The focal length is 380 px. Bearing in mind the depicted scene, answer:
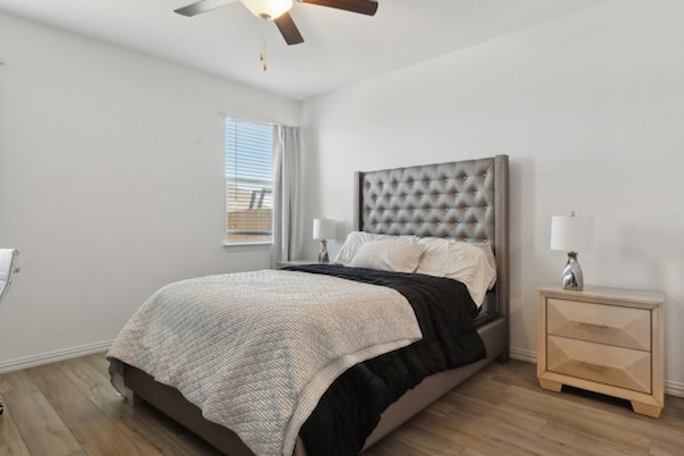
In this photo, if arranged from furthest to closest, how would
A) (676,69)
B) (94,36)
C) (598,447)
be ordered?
(94,36), (676,69), (598,447)

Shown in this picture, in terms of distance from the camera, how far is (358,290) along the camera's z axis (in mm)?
2261

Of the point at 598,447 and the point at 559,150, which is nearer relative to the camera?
the point at 598,447

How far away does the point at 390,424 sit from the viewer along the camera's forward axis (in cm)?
198

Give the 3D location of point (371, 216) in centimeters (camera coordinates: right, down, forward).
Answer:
(33, -13, 416)

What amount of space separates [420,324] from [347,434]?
818 mm

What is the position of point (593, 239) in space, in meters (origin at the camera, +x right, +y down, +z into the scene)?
(1.76, 0.08, 2.57)

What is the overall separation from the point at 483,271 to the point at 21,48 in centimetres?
406

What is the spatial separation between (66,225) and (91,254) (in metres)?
0.31

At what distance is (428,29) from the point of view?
314cm

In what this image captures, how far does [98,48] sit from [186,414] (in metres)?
3.26

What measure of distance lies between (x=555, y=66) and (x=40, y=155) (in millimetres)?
4237

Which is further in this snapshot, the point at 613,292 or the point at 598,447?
the point at 613,292

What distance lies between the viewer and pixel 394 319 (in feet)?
6.94

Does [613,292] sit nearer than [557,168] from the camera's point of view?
Yes

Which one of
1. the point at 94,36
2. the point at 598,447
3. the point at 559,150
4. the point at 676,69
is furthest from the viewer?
the point at 94,36

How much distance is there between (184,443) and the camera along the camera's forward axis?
2.07 metres

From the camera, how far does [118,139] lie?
3.67 meters

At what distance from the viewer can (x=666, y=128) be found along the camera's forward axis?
2.44m

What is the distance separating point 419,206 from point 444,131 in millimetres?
769

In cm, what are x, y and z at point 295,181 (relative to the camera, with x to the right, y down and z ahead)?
(-59, -60, 500)

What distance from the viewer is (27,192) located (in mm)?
3233

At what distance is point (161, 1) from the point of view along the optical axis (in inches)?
113
